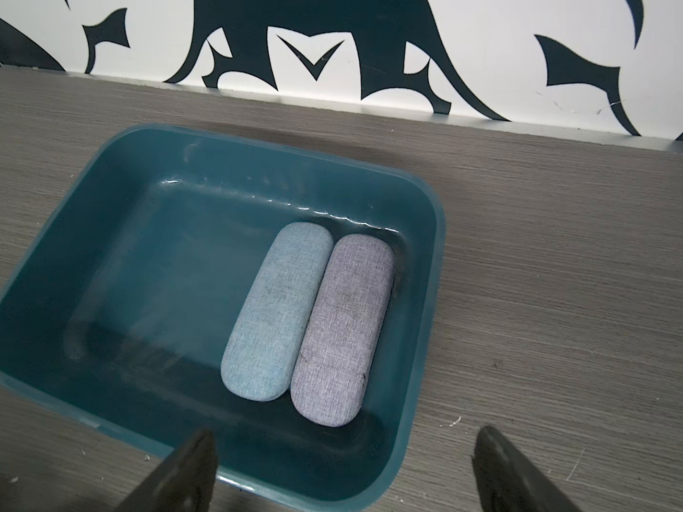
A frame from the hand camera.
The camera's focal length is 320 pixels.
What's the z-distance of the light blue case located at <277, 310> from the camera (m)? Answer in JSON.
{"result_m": 0.274}

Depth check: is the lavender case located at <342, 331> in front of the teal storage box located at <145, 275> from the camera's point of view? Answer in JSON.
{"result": true}

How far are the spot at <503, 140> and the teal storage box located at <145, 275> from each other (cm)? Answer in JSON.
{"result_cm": 42.8}

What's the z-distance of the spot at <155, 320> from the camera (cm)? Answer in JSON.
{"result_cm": 32.7}

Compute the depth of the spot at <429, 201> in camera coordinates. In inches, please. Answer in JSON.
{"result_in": 10.7}

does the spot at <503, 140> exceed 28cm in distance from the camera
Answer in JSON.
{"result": true}

